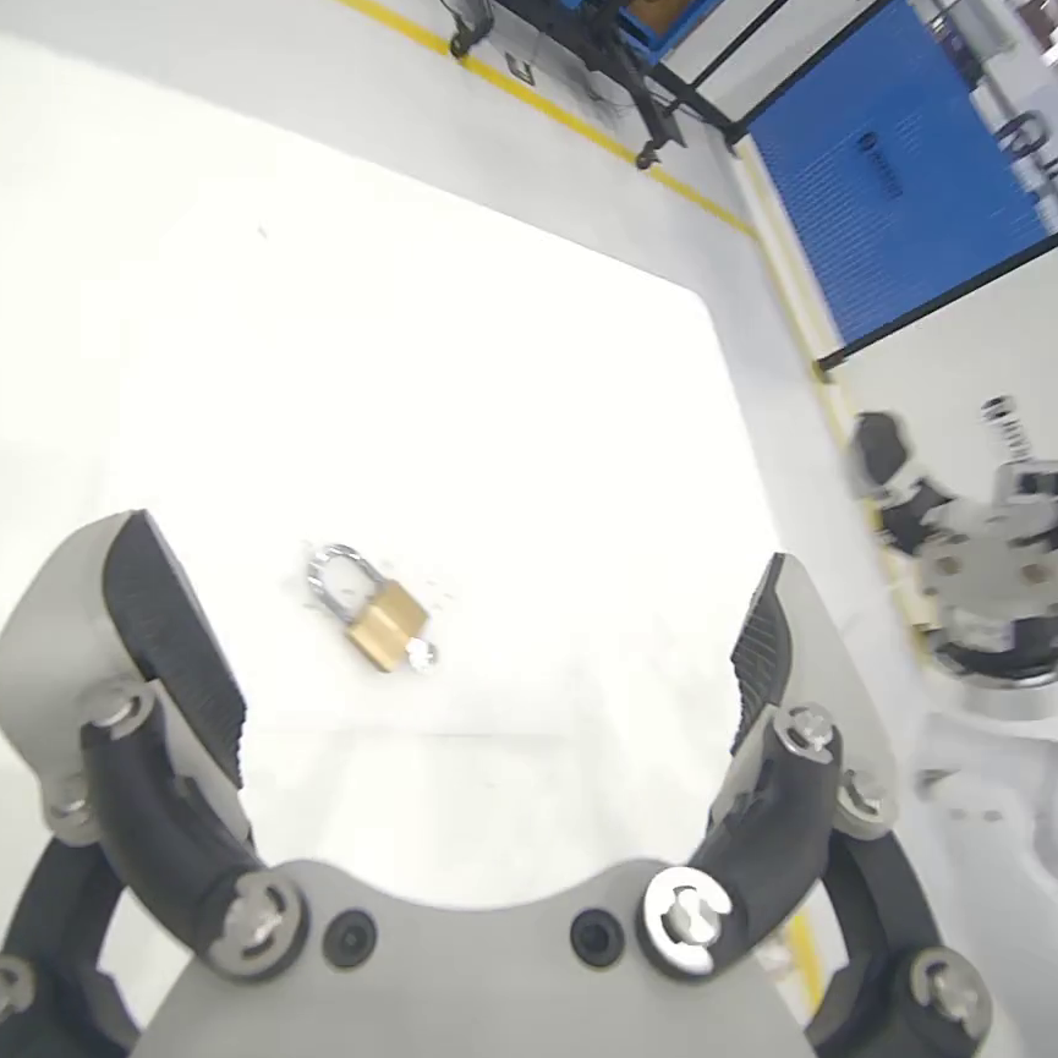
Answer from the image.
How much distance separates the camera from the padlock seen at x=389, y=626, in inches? It's roughly 13.6 in from the lens.
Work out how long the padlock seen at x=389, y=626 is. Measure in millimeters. My estimate is 96 mm.
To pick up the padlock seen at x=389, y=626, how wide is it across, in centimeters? The padlock seen at x=389, y=626: about 4.4 cm.
